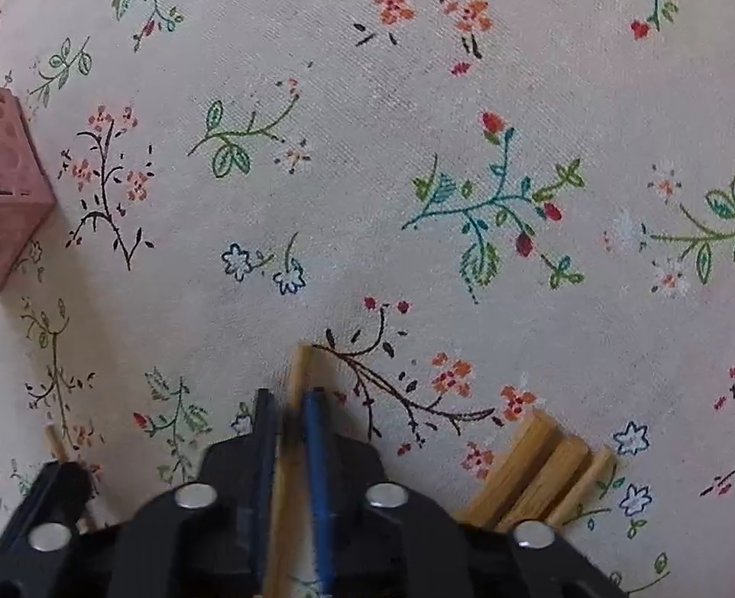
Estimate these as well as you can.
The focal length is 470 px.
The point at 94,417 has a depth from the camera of 6 inches.
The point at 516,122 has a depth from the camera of 4 inches.
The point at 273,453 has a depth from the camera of 4 inches.
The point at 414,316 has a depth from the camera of 4 inches.
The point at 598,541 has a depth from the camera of 4 inches.
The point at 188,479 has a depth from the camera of 6 inches.
